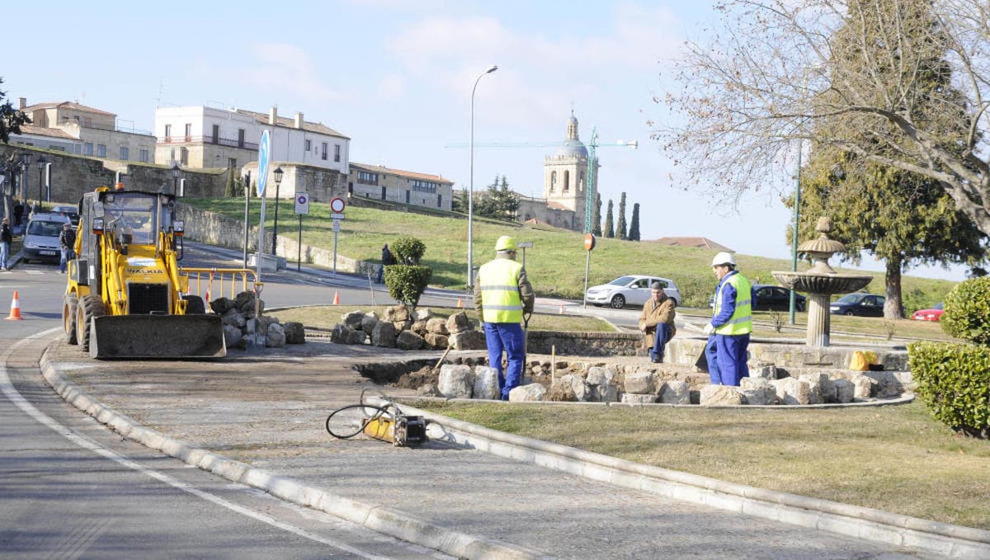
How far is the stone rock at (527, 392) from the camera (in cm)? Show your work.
Opposite edges: (509, 393), (546, 392)
True span ~ 41.7 cm
Span in pixels = sqrt((546 - 509)**2 + (393 - 392)**2) = 37 px
Focal length ~ 1030 px
Distance from the camera = focal length * true span / span in pixels = 1030 * 41.7 / 37 = 1160.8 cm
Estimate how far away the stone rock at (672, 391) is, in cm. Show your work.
Opposite edges: (657, 394), (690, 394)
True span ~ 38.9 cm
Span in pixels = 690 - 657 = 33 px
Distance from the camera = focal length * true span / span in pixels = 1030 * 38.9 / 33 = 1214.2 cm
